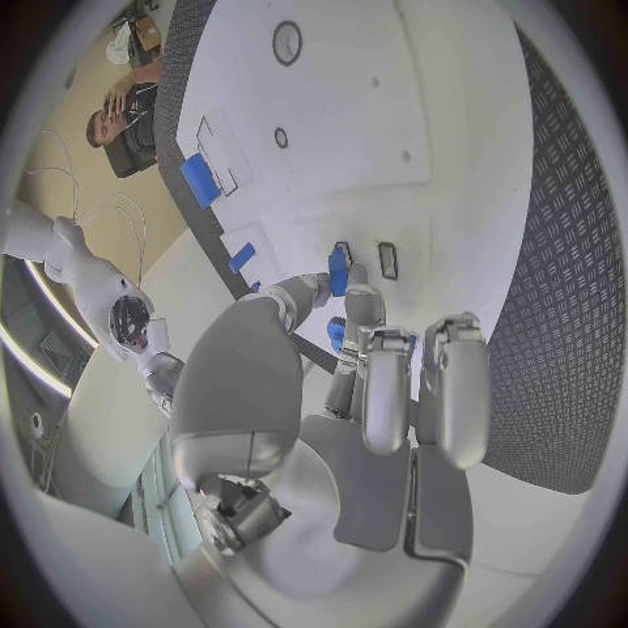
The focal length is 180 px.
**Question:** What distance is the small blue peg located at (338, 271) from the camera at in millimetres? Leave out the unit.
**Answer:** 120

**Question:** What's the distance from my viewpoint to pixel (387, 295) in millimetres? Leave out the unit.
**Answer:** 124

**Question:** Which has the larger distance to the camera, pixel (435, 225) or pixel (209, 289)?
**Answer:** pixel (209, 289)

**Question:** How big is the depth gap between pixel (318, 332) and pixel (461, 206) in millimetres? Leave out the unit.
**Answer:** 235

